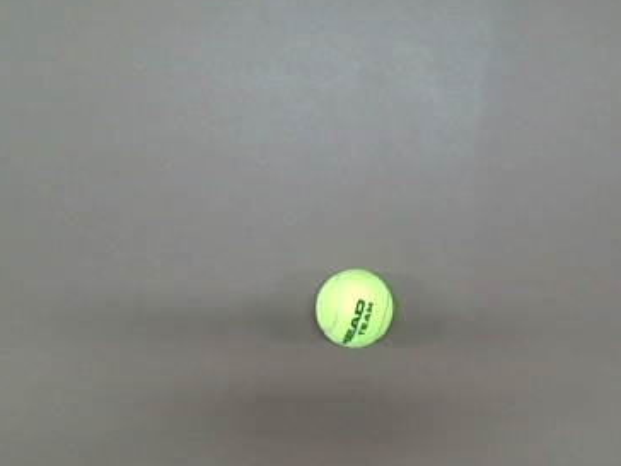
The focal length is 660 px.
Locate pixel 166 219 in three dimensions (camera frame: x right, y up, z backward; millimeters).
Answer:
(-133, 12, -624)

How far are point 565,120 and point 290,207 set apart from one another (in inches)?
10.34

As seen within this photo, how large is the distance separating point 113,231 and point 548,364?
16.98 inches

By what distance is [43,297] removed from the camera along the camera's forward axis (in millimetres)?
635

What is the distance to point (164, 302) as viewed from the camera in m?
0.631

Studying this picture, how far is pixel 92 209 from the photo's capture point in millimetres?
626

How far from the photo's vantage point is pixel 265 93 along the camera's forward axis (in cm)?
61.0

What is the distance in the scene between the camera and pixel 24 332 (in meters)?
0.638

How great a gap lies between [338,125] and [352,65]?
5.4 centimetres

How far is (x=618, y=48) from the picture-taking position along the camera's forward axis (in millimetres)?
592

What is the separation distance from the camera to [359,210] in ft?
2.018

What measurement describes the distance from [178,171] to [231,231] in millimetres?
72

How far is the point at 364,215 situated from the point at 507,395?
0.222 meters

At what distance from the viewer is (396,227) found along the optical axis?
0.615 m

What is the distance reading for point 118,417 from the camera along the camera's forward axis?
25.23 inches

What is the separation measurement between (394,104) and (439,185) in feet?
0.272

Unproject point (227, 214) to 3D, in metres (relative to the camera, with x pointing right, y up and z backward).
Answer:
(-0.076, 0.016, -0.621)

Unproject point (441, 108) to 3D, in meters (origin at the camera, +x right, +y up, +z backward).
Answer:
(0.119, 0.112, -0.604)
